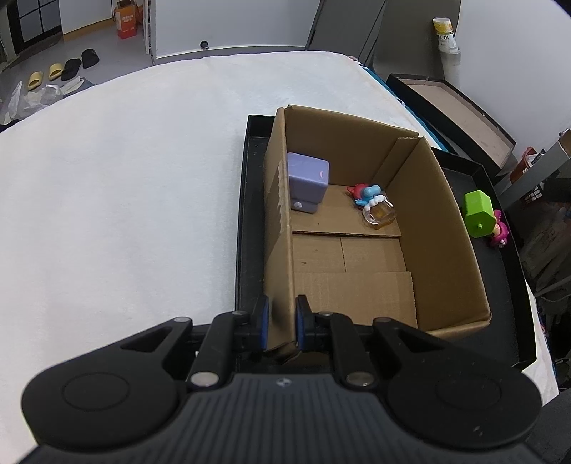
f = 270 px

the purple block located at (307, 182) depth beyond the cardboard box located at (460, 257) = 5.0 centimetres.
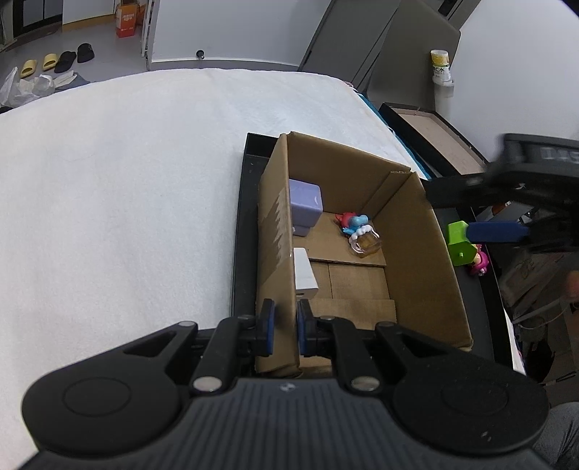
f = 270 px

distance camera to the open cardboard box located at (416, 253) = 25.6 centimetres.
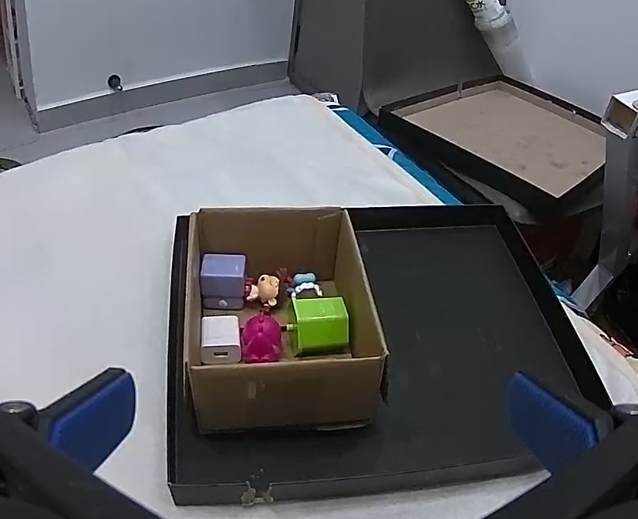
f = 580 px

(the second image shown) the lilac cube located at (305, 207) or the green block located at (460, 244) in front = The lilac cube.
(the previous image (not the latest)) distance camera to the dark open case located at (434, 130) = 74.2 centimetres.
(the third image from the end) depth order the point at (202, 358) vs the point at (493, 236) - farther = The point at (493, 236).
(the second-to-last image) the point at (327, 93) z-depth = 50.9 centimetres.
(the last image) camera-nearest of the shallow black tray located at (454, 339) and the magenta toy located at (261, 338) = The magenta toy.
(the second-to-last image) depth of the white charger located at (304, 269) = 24.2 centimetres.
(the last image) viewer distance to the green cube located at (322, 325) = 52.4 centimetres.
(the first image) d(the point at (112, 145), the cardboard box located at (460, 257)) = 40.8 centimetres.
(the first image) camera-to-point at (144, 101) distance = 32.9 centimetres.
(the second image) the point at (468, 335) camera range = 18.1 centimetres.
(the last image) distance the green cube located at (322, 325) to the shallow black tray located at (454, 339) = 15.8 centimetres.
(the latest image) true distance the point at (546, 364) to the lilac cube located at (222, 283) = 35.0 centimetres.
